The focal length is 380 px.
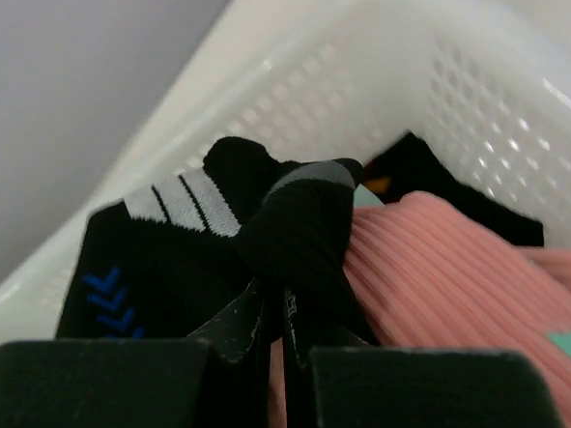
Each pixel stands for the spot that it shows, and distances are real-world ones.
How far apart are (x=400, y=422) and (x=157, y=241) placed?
127 mm

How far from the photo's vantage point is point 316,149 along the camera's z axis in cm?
23.4

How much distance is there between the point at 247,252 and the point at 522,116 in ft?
0.38

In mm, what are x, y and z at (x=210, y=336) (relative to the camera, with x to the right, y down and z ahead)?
(-16, 26, 79)

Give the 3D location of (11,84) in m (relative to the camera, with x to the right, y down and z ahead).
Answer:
(-0.261, -0.123, 0.358)

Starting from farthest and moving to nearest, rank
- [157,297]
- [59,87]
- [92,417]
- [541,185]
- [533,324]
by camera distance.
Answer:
[59,87] → [541,185] → [157,297] → [533,324] → [92,417]

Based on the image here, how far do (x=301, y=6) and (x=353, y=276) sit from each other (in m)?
0.28

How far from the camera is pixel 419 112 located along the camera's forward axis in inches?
8.32

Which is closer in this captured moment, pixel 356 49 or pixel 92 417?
pixel 92 417

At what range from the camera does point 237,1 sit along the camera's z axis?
36.1 cm

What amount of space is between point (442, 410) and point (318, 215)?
0.08 m

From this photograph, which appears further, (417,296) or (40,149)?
(40,149)

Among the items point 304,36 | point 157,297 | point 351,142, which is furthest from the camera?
point 351,142

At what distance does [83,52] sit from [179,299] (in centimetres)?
36.3

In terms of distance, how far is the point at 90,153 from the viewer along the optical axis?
445mm

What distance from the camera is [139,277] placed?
13.4 centimetres

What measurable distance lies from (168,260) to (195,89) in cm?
25.7

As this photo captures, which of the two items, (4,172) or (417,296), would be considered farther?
(4,172)

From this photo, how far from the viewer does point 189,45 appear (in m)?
0.38

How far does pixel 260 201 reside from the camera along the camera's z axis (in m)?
0.15

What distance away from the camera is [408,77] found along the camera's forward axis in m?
0.20

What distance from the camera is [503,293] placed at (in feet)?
0.36

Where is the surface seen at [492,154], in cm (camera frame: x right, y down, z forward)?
(9.4, -2.7, 17.1)
